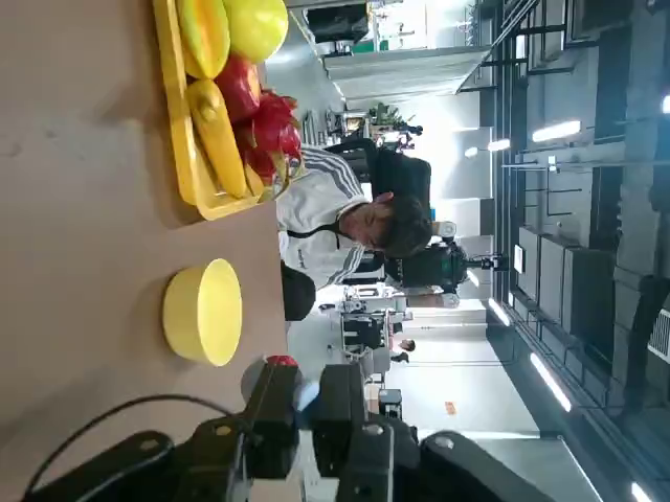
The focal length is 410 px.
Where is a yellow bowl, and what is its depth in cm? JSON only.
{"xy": [207, 302], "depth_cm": 49.4}
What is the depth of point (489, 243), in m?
6.601
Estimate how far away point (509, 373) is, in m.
6.282
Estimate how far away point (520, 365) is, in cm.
615.4
